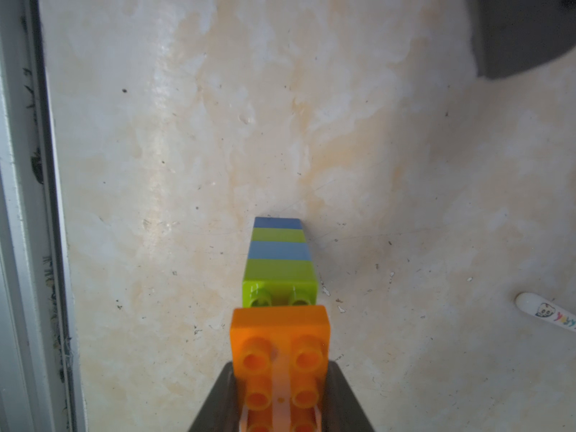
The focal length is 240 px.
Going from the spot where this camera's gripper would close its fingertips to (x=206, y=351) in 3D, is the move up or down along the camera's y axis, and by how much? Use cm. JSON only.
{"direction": "down", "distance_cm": 5.5}

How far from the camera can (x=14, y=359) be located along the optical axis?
193 mm

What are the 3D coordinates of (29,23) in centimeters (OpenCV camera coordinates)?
(-13.9, -9.7, 13.3)

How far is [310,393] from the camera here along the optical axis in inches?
2.83

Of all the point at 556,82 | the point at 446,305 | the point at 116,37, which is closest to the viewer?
the point at 116,37

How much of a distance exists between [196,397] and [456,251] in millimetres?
258

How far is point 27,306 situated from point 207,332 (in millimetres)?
139

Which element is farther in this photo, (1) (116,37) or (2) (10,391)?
(2) (10,391)

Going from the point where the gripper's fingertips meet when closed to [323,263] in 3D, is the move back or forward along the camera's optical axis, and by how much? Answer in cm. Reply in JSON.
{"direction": "forward", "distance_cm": 9.2}

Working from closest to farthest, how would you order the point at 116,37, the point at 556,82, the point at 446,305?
1. the point at 116,37
2. the point at 556,82
3. the point at 446,305

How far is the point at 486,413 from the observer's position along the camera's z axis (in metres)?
0.249

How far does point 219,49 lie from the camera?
140mm

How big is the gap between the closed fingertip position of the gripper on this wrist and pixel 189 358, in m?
0.155

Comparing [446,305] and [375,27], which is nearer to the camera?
[375,27]

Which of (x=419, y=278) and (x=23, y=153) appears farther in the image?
(x=419, y=278)

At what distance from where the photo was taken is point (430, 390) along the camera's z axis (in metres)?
0.234

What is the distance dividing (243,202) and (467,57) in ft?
0.514

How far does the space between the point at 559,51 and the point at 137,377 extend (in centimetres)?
36.5

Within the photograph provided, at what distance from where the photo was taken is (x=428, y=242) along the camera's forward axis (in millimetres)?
184

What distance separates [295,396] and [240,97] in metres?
0.143

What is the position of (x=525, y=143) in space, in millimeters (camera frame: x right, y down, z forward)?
(156, -44, 166)

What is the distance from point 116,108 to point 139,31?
0.136 feet

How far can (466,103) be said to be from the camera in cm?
15.6

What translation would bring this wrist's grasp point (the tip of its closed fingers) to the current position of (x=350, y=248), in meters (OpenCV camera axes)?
(0.048, -0.033, 0.090)

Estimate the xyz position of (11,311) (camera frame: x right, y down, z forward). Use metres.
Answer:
(-0.215, 0.069, 0.179)

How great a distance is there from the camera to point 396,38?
143mm

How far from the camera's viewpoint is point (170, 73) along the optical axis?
0.465ft
